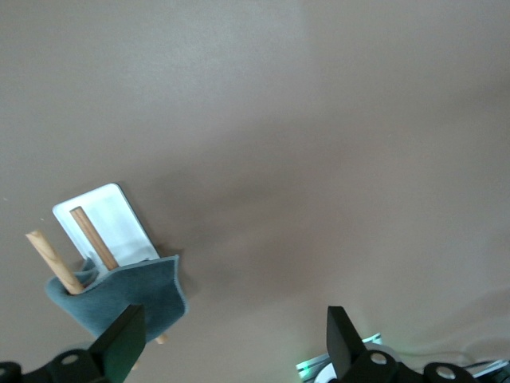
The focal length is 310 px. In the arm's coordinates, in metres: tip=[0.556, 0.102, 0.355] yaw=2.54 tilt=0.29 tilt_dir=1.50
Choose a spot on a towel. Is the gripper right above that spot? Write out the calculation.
Towel: pixel (119, 299)
Going straight down, the gripper lands at: (217, 162)
Offset right in the image ≈ -0.147 m
Offset up in the image ≈ -0.157 m
Image right, in the arm's axes = (cos(yaw), sin(yaw)) = (cos(2.54), sin(2.54)) = (-0.824, 0.566)
Image up, in the arm's axes = (-sin(yaw), cos(yaw)) = (-0.566, -0.824)
Move = offset right × image right + offset up × image up = -0.147 × (-0.824, 0.566) + (-0.157) × (-0.566, -0.824) = (0.210, 0.046) m
Target = tip + move = (0.556, 0.102) + (0.210, 0.046) = (0.766, 0.148) m
Distance to move = √(0.210² + 0.046²) = 0.215 m
Lined up (within 0.02 m)? 0.215 ≥ 0.02, so no
